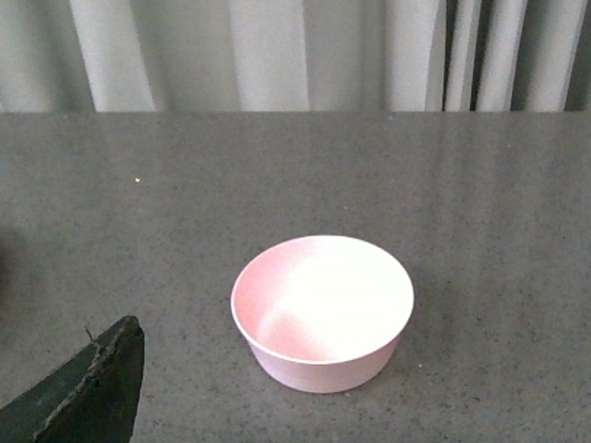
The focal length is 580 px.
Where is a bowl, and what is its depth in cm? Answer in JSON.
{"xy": [323, 312], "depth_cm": 43.1}
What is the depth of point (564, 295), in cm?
44.6
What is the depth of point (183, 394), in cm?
36.9
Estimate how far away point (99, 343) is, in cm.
8.8
